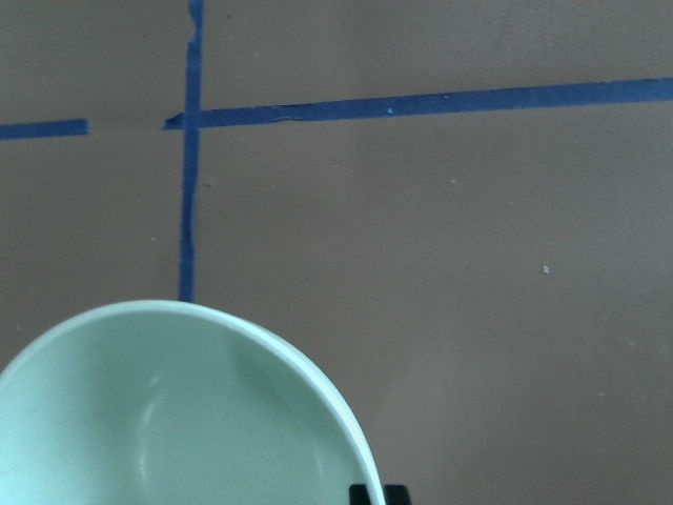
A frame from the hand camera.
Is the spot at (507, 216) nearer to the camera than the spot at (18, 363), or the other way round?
The spot at (18, 363)
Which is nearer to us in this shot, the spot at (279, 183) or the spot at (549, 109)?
The spot at (549, 109)
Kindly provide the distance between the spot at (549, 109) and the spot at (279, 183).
14 centimetres
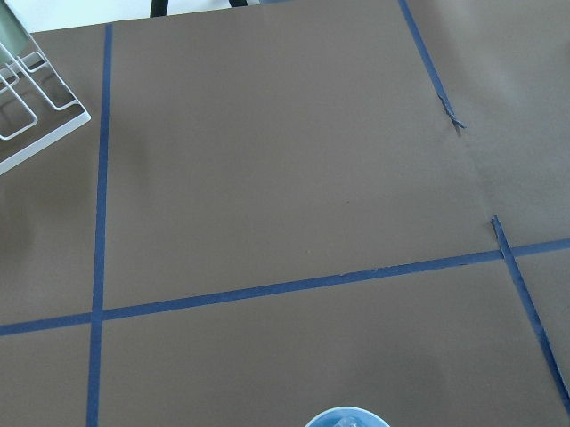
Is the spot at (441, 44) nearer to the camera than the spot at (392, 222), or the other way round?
The spot at (392, 222)
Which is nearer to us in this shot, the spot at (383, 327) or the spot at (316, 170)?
The spot at (383, 327)
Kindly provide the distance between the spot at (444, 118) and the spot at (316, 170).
17 centimetres
